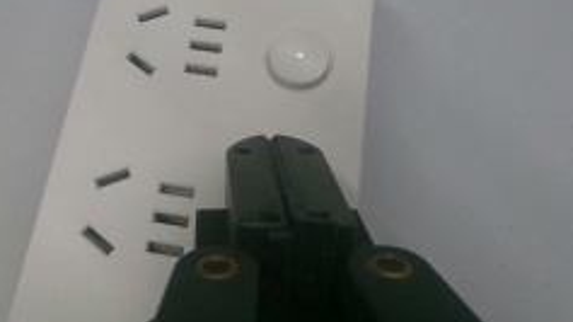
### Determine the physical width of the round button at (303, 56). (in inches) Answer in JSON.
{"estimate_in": 0.6}

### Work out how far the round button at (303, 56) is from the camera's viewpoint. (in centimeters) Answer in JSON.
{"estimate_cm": 12.1}

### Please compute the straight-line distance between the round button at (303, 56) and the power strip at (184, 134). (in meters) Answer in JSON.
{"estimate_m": 0.033}

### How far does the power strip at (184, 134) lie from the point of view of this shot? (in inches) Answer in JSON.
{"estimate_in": 4.6}

